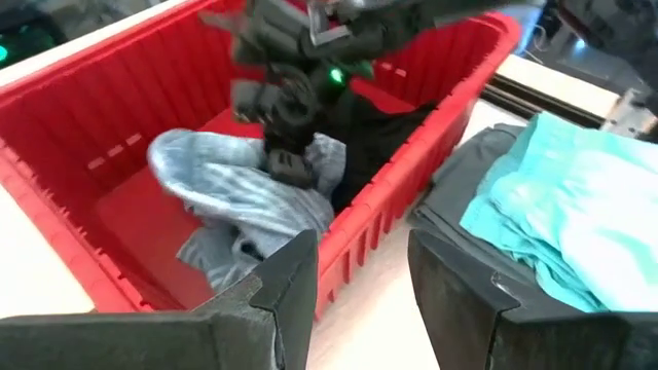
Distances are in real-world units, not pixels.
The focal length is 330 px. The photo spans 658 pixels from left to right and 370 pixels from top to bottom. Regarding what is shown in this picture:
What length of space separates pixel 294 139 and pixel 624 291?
0.387 m

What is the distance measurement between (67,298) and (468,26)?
0.681 meters

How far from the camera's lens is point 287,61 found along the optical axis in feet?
1.114

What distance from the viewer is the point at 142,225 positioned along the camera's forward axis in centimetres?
50.4

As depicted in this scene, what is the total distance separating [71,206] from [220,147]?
17.9cm

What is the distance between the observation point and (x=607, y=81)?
2.033 metres

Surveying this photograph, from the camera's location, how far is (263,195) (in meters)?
0.399

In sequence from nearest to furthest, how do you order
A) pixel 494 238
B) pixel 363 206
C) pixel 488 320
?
pixel 488 320, pixel 363 206, pixel 494 238

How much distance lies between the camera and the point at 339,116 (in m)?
0.540

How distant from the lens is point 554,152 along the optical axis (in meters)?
0.469

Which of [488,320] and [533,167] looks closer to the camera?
[488,320]

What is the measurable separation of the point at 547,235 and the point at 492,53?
0.754 feet

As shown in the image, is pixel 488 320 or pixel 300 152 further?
pixel 300 152

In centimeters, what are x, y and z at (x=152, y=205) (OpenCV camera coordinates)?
(-28.5, 2.6, 52.6)

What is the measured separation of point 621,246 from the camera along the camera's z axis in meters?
0.371

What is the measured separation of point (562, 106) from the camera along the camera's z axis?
2.153ft

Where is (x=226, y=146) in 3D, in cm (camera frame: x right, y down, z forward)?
(-14.3, -5.7, 45.3)

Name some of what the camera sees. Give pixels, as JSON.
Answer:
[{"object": "bin", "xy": [411, 195]}]
